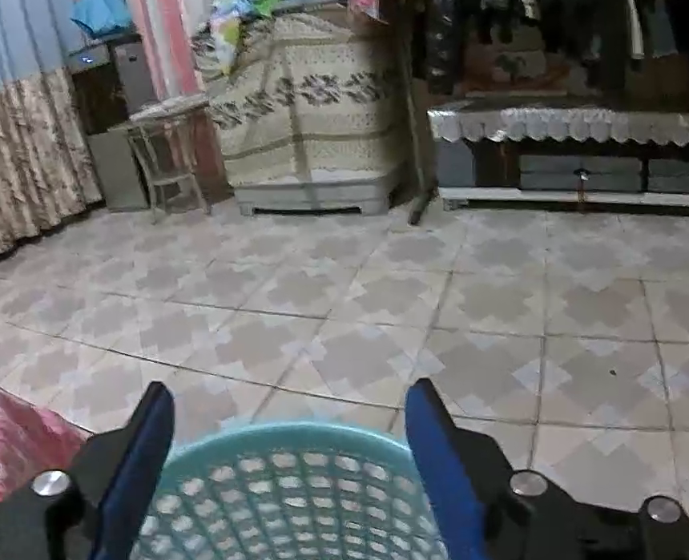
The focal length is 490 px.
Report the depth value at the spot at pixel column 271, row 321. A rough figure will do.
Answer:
1.4 m.
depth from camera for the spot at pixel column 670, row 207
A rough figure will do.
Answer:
1.6 m.
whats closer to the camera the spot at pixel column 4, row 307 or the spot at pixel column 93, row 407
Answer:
The spot at pixel column 93, row 407.
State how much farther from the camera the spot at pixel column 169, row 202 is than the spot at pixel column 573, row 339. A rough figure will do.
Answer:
1.5 m.
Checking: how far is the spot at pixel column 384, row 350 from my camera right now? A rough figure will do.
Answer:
1.2 m.
